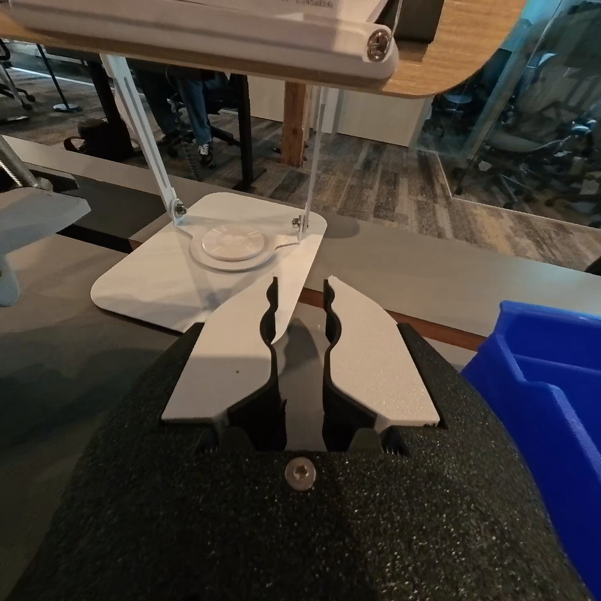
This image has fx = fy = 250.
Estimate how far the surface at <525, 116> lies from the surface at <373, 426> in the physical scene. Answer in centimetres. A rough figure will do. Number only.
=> 337
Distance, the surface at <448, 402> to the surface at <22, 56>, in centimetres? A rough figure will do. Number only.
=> 645
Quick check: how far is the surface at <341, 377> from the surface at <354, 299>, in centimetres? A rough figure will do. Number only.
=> 4
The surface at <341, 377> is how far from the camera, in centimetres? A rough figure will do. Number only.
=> 7
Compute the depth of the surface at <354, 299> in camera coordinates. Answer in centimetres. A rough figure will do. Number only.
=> 11
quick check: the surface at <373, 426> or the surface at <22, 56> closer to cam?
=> surface at <373, 426>
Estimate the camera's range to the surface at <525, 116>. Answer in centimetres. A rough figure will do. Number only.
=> 223
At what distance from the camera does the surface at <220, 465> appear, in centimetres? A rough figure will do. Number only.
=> 5
